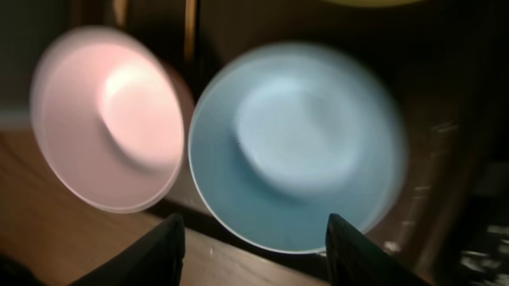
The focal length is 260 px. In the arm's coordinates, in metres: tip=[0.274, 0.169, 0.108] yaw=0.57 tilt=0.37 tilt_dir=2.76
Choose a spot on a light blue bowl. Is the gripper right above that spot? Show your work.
Light blue bowl: pixel (297, 147)
Spot straight below the gripper: (284, 168)
Error right in the image: about 0.010 m
Error up in the image: about 0.017 m
Image right, in the arm's axes = (cos(yaw), sin(yaw)) = (cos(0.57), sin(0.57)) = (0.842, 0.540)
Image up, in the arm's axes = (-sin(yaw), cos(yaw)) = (-0.540, 0.842)
Move = error right * image right + error up * image up = 0.010 * (0.842, 0.540) + 0.017 * (-0.540, 0.842) = (-0.001, 0.020) m
Target = tip + move = (0.274, 0.169) + (-0.001, 0.020) = (0.273, 0.189) m
Distance to move = sqrt((-0.001)^2 + 0.020^2) = 0.02002 m
Lined up (within 0.02 m)? 0.02002 >= 0.02, so no
